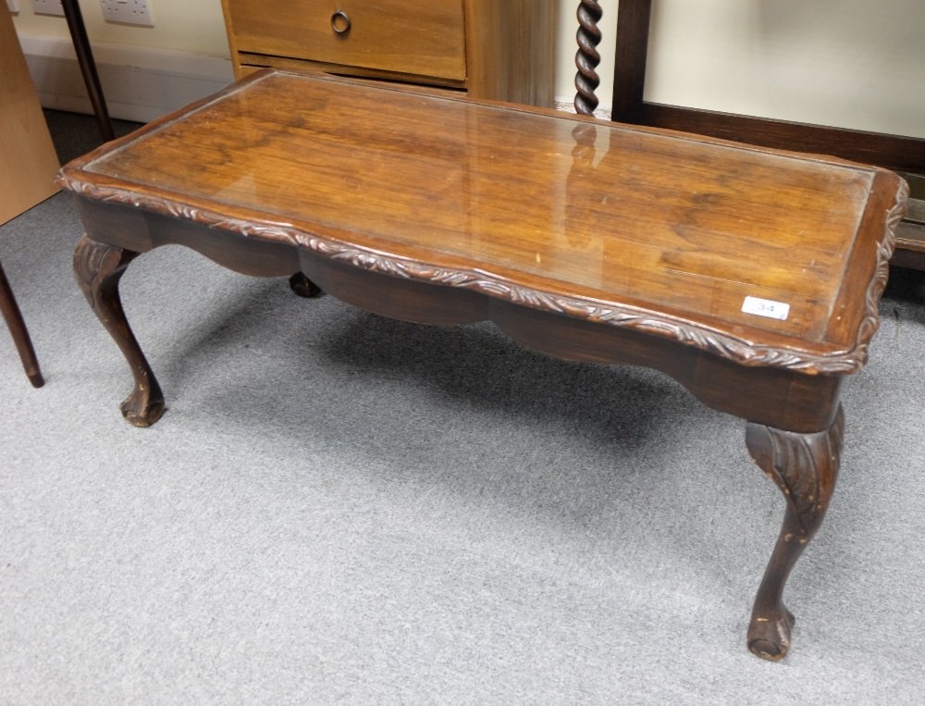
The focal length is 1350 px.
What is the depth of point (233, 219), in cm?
154.2
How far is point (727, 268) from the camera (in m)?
1.436
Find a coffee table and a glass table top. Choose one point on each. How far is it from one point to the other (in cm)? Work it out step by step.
Coffee table: pixel (525, 247), depth ~ 148.6 cm
Glass table top: pixel (522, 195), depth ~ 159.2 cm
Difference in the image plane ~ 6.9 cm
Depth difference = 159.2 - 148.6 = 10.6 cm
Straight-line distance = sqrt(difference in the image plane**2 + depth difference**2) = sqrt(6.9**2 + 10.6**2) = 12.6 cm
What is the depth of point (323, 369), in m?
1.962
